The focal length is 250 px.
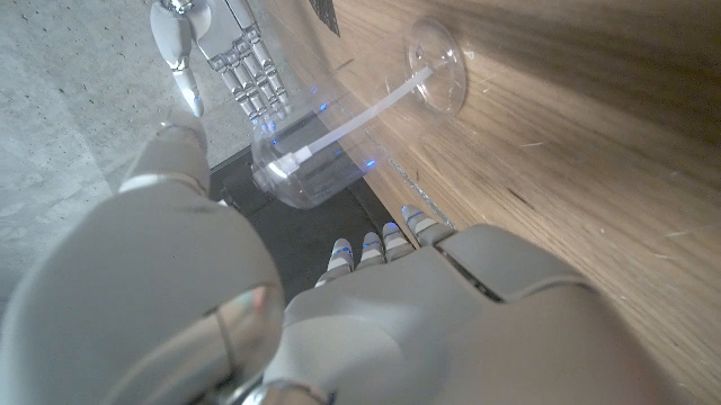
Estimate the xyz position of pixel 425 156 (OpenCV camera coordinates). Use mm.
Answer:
(80, -54, 289)

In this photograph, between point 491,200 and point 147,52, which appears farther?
point 147,52

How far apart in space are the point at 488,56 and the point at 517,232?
12.8 cm

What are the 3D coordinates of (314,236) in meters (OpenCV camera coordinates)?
(-0.113, 0.074, 0.715)

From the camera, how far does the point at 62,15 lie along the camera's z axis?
1.967ft

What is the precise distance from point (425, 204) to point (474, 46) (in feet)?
0.80

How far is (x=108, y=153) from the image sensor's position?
827 mm

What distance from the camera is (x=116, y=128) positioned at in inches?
31.25

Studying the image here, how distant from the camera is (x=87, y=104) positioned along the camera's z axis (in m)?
0.72

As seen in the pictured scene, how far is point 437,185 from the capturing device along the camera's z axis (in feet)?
0.99

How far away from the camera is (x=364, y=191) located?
0.74 m

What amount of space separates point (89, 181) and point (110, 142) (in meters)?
0.17

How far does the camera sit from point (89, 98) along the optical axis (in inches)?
28.24

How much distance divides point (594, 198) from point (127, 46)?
1.01 m

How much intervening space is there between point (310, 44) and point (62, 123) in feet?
2.59

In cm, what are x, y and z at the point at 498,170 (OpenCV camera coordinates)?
(10.7, -2.6, 18.8)

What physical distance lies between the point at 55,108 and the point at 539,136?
1105 millimetres

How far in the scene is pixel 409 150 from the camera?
323 millimetres

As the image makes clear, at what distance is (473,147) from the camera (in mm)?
201

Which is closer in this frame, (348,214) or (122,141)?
(348,214)

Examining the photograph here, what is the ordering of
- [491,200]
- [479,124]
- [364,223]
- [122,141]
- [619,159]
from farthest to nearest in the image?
1. [122,141]
2. [364,223]
3. [491,200]
4. [479,124]
5. [619,159]

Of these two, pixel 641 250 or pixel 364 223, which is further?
pixel 364 223

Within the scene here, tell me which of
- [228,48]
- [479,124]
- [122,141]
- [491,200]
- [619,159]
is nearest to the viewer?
[619,159]
